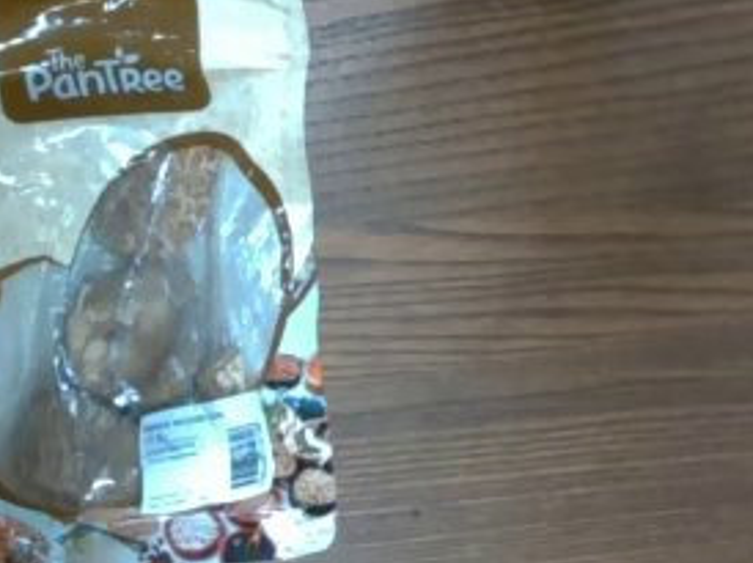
- quick q: the bag at x=83, y=70 or the printed white label, which is smaller in real life?
- the printed white label
- Would moving the printed white label left or right bring it to the horizontal centre of the image?
- right
- Given the bag at x=83, y=70, is the printed white label left or right of it in the image?
- right
